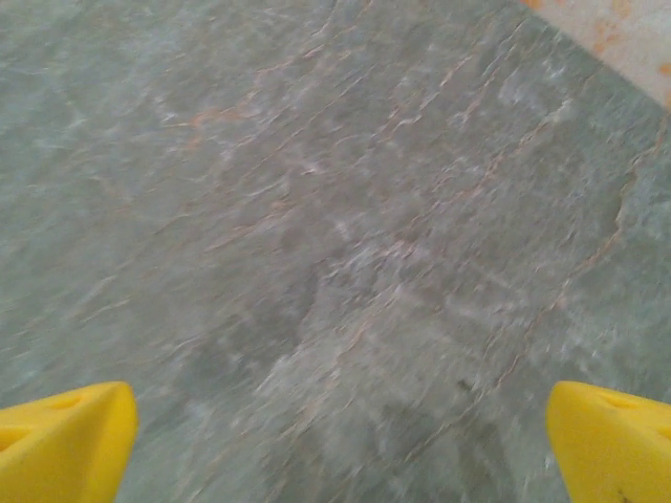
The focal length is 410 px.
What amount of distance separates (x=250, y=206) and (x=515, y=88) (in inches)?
6.25

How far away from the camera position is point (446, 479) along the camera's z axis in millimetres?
154

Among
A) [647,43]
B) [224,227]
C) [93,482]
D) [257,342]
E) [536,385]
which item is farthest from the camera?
[647,43]

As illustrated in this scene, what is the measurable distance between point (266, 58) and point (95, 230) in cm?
14.6

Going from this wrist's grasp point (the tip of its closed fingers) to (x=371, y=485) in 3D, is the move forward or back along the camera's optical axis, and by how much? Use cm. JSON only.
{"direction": "forward", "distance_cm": 6.3}

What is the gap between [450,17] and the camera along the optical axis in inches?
9.96

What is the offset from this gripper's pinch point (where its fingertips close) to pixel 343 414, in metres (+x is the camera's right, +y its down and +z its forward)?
(0.001, 0.033, 0.075)

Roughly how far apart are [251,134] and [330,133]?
46 millimetres

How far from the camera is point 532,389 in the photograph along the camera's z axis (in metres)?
0.16

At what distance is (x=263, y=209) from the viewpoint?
0.701ft

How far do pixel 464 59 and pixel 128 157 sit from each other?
0.675ft

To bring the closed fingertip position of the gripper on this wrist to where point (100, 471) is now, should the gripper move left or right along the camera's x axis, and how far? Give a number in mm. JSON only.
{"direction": "left", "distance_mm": 49}

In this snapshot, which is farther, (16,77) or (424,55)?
(16,77)

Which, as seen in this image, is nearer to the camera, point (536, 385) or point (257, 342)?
point (536, 385)

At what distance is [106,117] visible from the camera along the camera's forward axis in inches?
10.08

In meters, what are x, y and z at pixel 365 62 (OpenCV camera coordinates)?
(0.015, -0.112, 0.247)

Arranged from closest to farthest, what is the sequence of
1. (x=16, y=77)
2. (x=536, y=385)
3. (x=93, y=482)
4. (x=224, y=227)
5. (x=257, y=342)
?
(x=93, y=482) → (x=536, y=385) → (x=257, y=342) → (x=224, y=227) → (x=16, y=77)

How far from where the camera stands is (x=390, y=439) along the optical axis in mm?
162

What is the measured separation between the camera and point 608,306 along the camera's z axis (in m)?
0.17

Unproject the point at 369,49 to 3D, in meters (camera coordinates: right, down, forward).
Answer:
(0.018, -0.122, 0.250)

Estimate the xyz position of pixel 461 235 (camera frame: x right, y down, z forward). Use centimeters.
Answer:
(5.8, -0.6, 19.4)

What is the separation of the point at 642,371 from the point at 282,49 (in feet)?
0.84

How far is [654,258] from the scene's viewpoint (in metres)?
0.18

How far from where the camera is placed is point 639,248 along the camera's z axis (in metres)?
0.18

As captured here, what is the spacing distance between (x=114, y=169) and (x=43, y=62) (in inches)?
4.92

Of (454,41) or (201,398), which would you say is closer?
(201,398)

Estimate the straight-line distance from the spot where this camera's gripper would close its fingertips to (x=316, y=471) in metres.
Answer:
0.09
